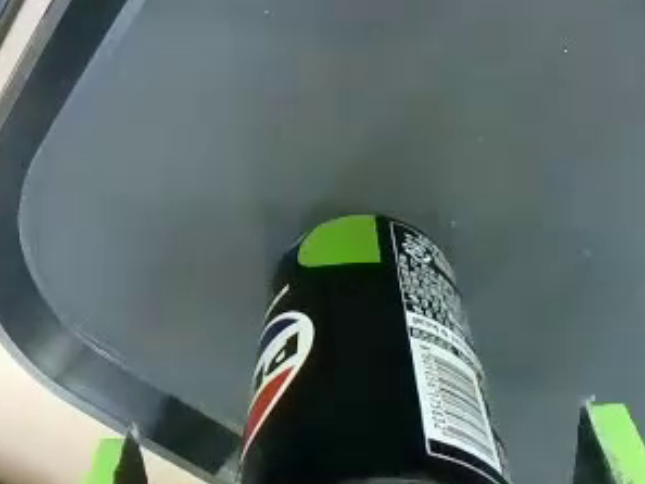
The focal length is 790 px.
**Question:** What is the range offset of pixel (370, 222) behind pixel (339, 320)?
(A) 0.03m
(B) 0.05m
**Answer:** B

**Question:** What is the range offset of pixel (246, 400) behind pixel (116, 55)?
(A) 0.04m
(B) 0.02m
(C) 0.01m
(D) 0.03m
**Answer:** A

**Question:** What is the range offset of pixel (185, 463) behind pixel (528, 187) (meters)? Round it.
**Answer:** 0.03m

